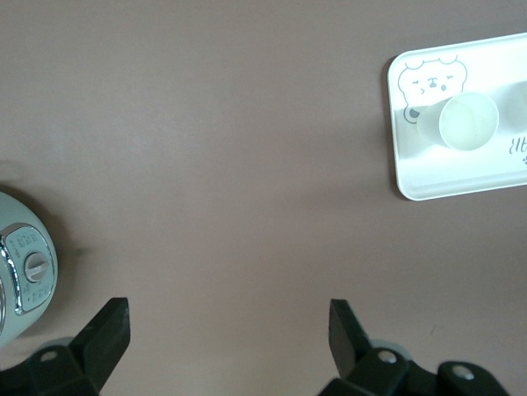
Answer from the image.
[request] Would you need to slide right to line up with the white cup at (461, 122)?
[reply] Yes.
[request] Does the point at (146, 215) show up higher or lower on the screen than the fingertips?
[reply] Higher.
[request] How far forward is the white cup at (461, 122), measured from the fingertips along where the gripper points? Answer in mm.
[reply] 291 mm.
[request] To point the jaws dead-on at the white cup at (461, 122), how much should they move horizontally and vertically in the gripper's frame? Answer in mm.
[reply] Right by 286 mm, up by 123 mm.
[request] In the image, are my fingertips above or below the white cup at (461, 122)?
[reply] Below.
